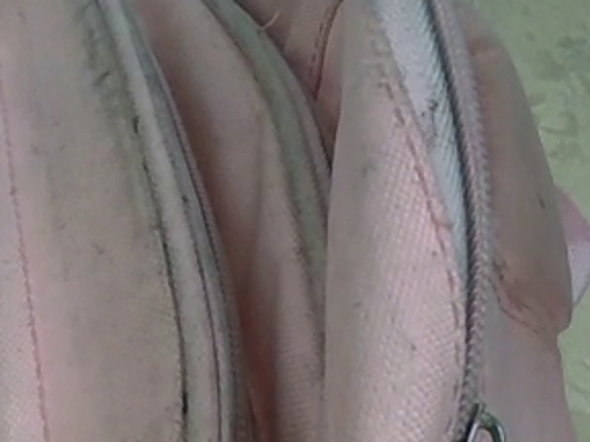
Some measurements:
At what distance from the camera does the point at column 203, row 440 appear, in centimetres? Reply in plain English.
The camera sees the point at column 203, row 440 at a depth of 11.0 centimetres.
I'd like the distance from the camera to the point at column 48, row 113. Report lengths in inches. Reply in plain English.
The distance from the camera to the point at column 48, row 113 is 5.6 inches.
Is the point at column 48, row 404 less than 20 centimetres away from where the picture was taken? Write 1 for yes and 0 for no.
1
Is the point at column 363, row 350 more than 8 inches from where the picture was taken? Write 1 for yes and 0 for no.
0
